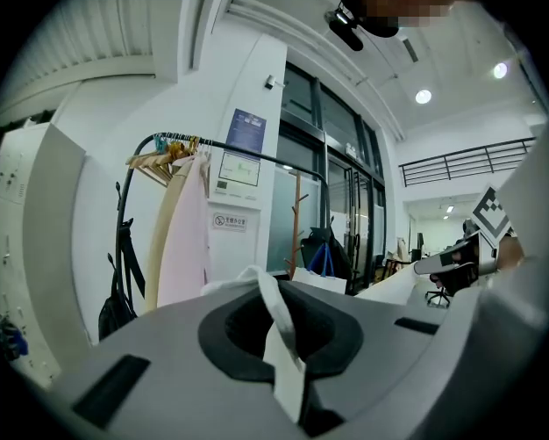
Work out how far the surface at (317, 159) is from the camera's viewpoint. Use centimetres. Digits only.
194.4
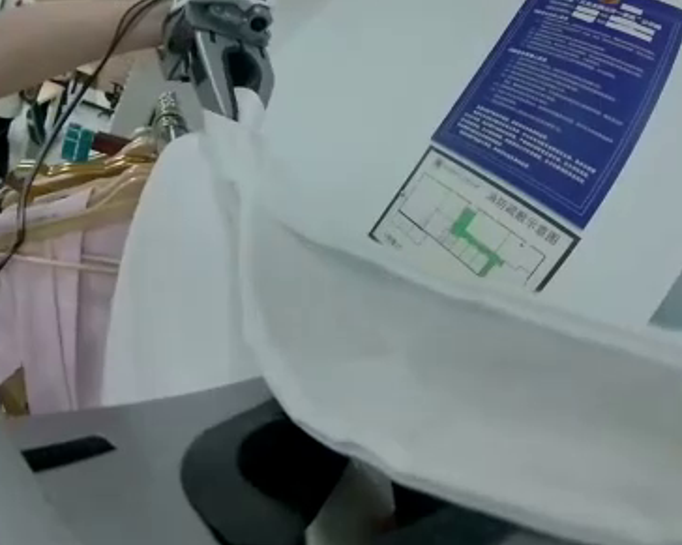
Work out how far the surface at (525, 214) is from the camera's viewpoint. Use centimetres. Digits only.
35.8
